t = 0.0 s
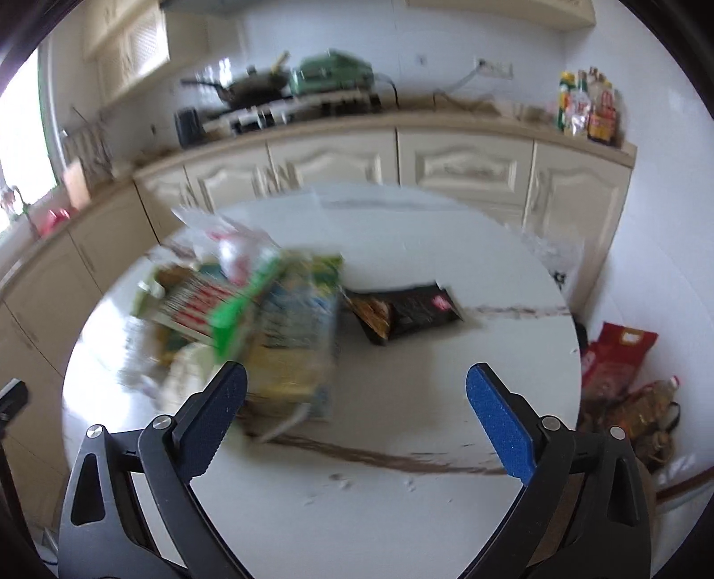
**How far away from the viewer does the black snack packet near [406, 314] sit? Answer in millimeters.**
206 mm

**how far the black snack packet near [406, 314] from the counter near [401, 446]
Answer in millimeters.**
99 mm

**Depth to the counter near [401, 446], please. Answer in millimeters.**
138 mm

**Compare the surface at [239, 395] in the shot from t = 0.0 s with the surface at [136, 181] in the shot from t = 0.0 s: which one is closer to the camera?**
the surface at [239, 395] in the shot from t = 0.0 s

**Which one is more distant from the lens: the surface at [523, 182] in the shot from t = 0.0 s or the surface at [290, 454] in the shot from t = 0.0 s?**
the surface at [523, 182] in the shot from t = 0.0 s

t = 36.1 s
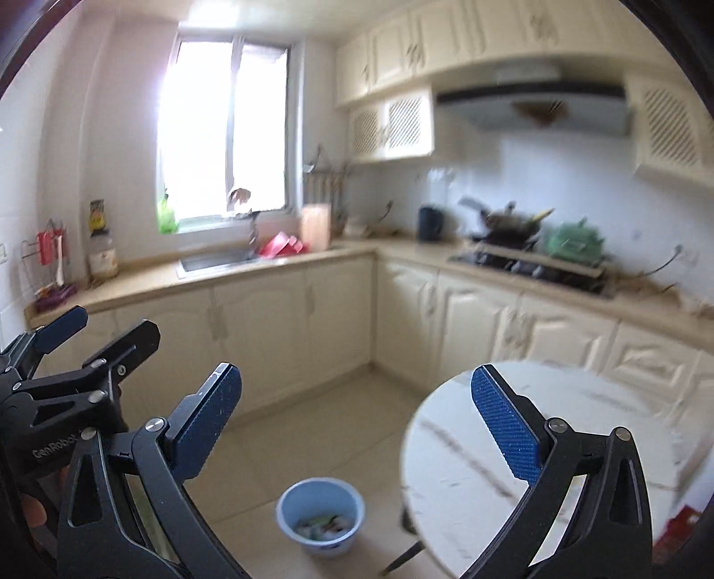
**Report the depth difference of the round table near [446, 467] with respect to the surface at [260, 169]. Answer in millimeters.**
-1328 mm

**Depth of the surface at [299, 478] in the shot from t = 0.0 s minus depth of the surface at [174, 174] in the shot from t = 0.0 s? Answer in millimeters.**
-772 mm

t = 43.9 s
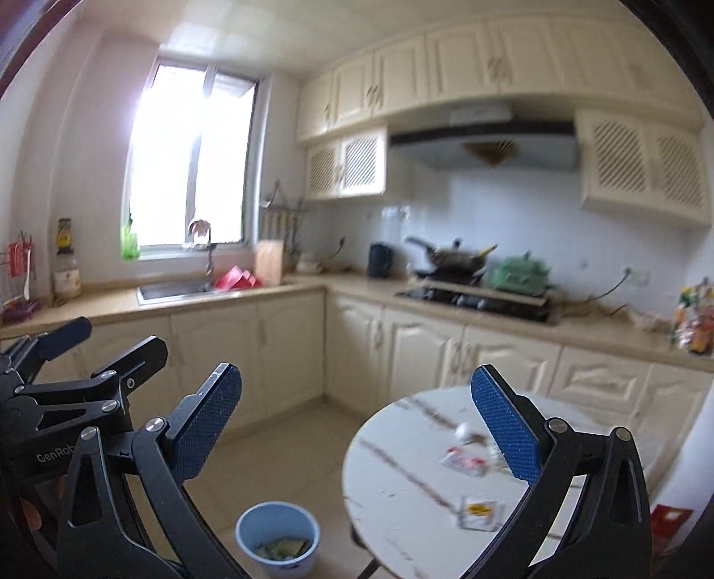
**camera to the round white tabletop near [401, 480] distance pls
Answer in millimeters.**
346 mm

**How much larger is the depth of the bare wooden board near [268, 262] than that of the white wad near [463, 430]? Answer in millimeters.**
1055 mm

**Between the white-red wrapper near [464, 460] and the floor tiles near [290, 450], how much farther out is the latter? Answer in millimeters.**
831 mm

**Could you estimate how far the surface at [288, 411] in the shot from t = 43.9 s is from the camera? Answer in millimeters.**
1445 mm

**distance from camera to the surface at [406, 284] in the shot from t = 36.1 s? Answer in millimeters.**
1345 mm

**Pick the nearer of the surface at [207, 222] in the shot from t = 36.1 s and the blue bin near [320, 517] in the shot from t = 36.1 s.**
the blue bin near [320, 517] in the shot from t = 36.1 s

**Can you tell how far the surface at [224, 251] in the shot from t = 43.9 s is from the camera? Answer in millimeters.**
1553 mm

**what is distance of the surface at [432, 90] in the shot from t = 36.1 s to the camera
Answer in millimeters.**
1222 mm

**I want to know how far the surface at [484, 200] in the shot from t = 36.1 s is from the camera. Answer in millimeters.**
1448 mm

